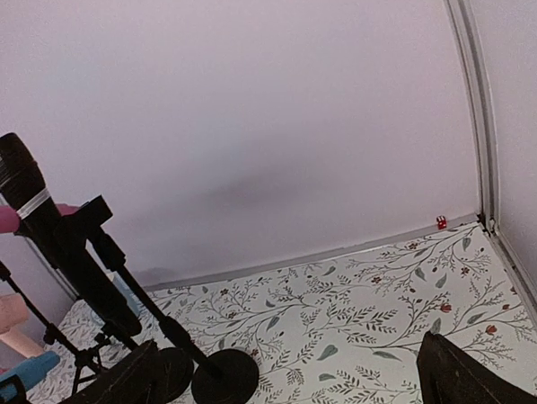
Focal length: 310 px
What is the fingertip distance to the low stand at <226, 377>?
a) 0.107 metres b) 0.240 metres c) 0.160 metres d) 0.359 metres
d) 0.359 metres
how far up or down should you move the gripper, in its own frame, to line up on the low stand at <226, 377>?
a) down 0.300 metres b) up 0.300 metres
a) down 0.300 metres
